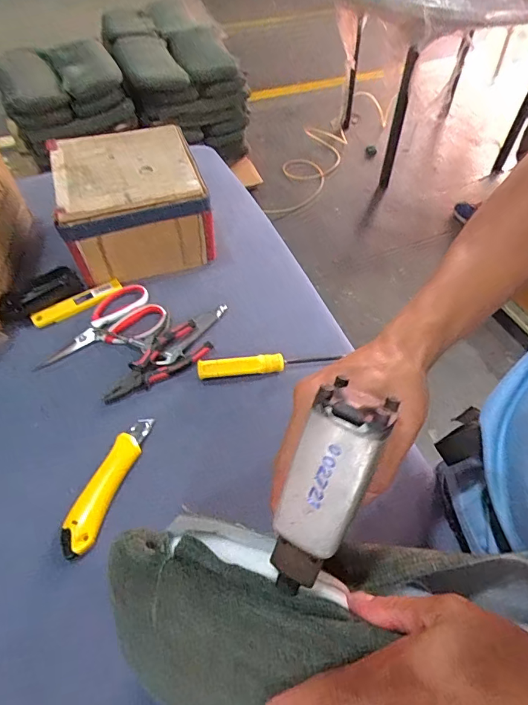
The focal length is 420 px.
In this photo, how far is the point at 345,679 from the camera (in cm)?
22.9

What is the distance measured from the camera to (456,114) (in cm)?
228.0

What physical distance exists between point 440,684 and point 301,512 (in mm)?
101

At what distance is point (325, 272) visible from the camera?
1.751 meters

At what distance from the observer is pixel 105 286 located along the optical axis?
663mm

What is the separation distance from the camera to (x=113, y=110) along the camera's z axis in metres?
1.730

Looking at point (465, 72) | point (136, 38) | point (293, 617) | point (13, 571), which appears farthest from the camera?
point (465, 72)

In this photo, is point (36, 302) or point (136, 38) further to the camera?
point (136, 38)

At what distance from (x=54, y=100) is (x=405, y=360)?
1941 millimetres

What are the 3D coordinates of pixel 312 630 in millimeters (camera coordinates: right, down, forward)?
(28, 162, 248)

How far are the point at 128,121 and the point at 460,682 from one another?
2.047m

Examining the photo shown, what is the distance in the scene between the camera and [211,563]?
10.90 inches

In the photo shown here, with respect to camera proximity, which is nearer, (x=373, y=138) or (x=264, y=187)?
(x=264, y=187)

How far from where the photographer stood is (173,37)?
6.526 feet

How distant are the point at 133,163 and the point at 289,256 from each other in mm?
289

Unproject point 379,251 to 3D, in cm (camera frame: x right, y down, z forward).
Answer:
(49.6, -43.1, 181.3)

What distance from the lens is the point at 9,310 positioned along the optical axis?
62.5 cm

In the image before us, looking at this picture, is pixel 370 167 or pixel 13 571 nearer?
pixel 13 571

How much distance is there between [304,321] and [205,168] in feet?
1.394

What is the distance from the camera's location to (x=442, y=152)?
225.6 centimetres

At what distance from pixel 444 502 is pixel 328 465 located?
1.061 feet

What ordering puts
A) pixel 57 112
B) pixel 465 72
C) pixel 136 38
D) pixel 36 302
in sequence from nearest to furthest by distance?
pixel 36 302 → pixel 57 112 → pixel 136 38 → pixel 465 72

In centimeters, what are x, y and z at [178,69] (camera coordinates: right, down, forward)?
(-42.6, -141.0, 210.8)
